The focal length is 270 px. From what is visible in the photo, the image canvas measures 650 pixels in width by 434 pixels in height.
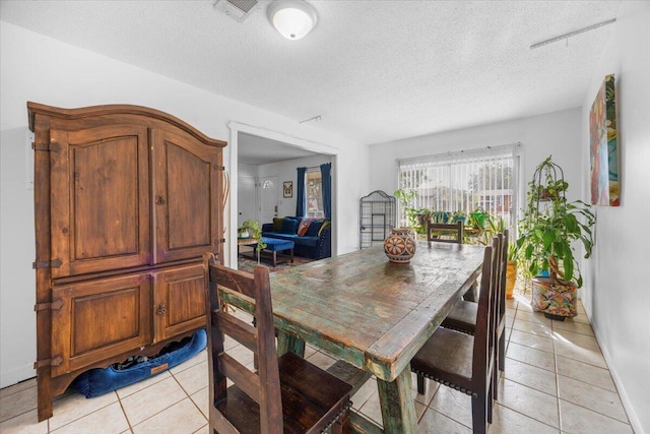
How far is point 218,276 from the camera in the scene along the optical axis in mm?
897

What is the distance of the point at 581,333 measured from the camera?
2412 millimetres

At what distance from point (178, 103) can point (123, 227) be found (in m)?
1.48

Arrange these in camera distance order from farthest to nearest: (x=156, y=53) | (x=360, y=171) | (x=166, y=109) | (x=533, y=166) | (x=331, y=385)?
(x=360, y=171)
(x=533, y=166)
(x=166, y=109)
(x=156, y=53)
(x=331, y=385)

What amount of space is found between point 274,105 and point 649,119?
3.05 meters

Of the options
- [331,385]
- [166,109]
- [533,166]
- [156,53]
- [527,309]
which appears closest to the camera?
[331,385]

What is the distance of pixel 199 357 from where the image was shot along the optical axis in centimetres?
214

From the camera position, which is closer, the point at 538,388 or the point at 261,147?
the point at 538,388

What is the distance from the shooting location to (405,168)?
4.92 m

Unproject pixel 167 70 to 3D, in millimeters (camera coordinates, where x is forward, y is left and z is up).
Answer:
(2410, 1431, 1325)

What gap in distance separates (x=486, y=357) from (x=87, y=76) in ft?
10.6

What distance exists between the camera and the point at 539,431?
4.58 ft

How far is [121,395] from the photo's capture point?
1702 millimetres

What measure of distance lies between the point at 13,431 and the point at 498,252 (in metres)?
2.73

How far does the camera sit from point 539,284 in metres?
2.82

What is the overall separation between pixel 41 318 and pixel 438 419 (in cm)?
228

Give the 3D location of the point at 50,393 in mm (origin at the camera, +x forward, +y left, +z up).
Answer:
(1516, 1565, -1007)

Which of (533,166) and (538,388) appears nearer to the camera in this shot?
(538,388)

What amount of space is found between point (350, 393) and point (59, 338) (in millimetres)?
1684

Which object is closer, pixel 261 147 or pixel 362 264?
pixel 362 264

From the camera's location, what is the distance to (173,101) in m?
2.58

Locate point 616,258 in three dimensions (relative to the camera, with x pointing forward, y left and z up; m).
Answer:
(1.77, -1.94, -0.28)

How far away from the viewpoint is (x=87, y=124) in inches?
63.4
